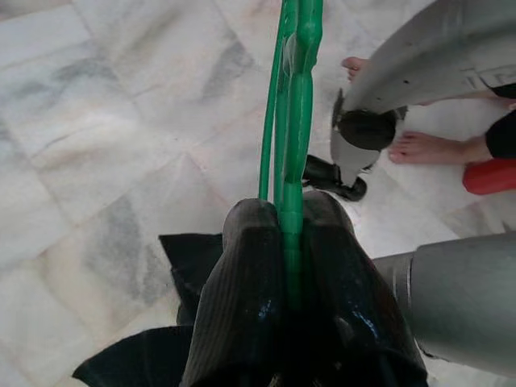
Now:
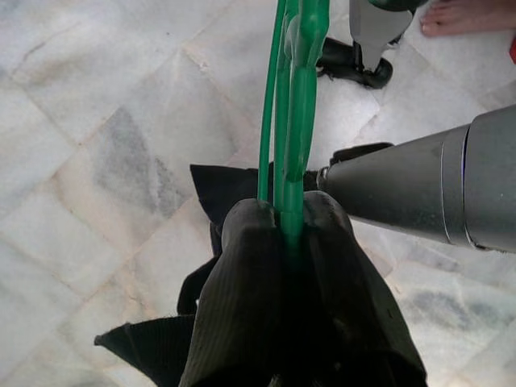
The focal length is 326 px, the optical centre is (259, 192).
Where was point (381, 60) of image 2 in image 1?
[357, 178]
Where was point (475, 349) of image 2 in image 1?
out of view
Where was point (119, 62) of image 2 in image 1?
[130, 157]
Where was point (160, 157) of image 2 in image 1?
[151, 245]
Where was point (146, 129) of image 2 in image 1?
[143, 217]
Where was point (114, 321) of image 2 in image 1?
out of view
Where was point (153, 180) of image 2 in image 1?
[141, 266]
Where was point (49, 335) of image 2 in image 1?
out of view
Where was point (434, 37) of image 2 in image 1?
[400, 164]
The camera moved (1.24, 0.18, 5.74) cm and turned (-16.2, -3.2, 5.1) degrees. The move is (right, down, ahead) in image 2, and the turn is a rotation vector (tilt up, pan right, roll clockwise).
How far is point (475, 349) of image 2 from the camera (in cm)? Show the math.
Same point in image 1: out of view, so can't triangulate
Depth ≈ 77.7 cm
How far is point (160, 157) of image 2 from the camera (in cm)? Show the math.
Same point in image 1: (151, 245)
Lens distortion: small
Corrected for the turn = (151, 245) rotated by (16.2, 3.2, -5.1) degrees = (173, 161)
Disparity in x = 173 - 160 = 13 px
Pixels from centre = 173 - 259 = -86 px
Depth = (focal length · move right - pixels from centre · move ahead) / disparity = (326 · 1.24 - (-86) · 5.74) / 13 = (404.24 - (-493.64)) / 13 = 897.88 / 13 = 69.1 cm
